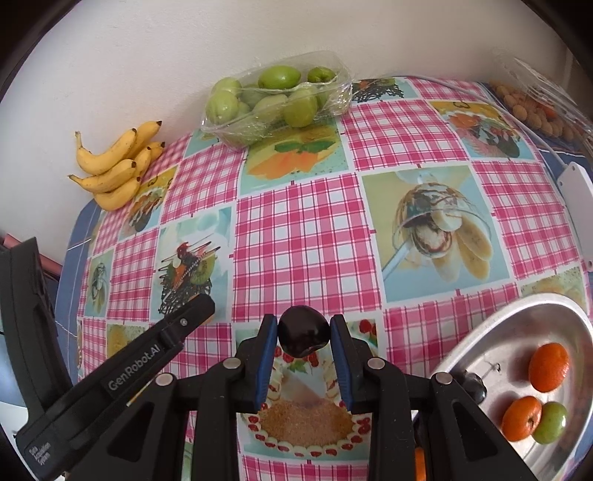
Please report how much more distance separates the camera from point (345, 183) than from the dark plum at pixel (304, 335). [metres] Just the number.
=> 0.083
Where along the depth axis is point (335, 215), counting from the camera (metres)? Just the number.
=> 0.192
distance camera point (468, 214)
[metres] Just the number.
=> 0.156
How far off is point (156, 303) from whoever took this picture (metres)? Just the number.
=> 0.221
From the camera's viewpoint, is point (160, 139) closer in than point (164, 254)?
=> No.
How far back from the lens is point (401, 213) (metres)? Just the number.
=> 0.175
In three-dimensional space, how far apart are the dark plum at pixel (304, 335) and point (335, 215) (metres)? Just the number.
=> 0.113
